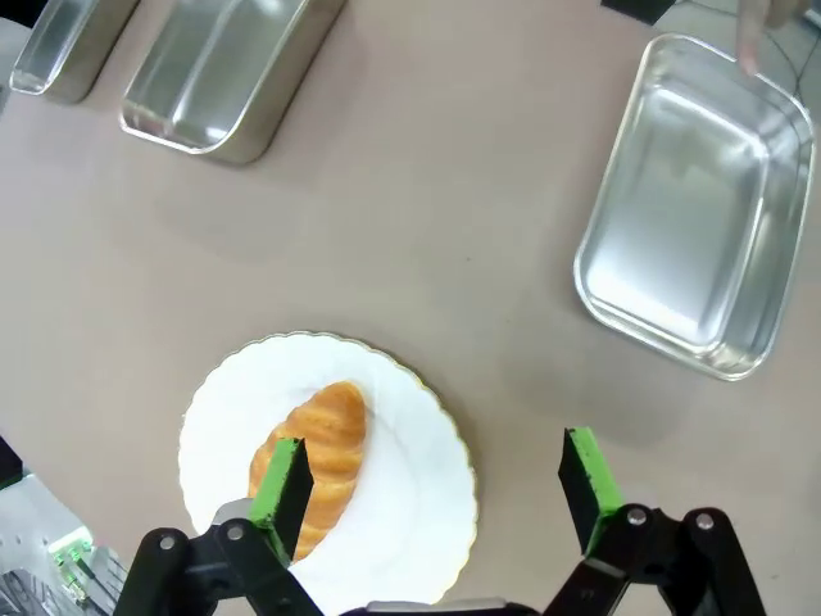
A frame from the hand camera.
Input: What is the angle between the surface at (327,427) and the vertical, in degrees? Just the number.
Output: 82
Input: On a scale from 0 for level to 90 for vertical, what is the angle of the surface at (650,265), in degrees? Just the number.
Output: 0
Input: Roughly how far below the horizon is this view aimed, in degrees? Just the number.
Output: 79
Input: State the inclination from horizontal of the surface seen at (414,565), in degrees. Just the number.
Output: 10
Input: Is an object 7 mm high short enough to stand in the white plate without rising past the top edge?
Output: Yes
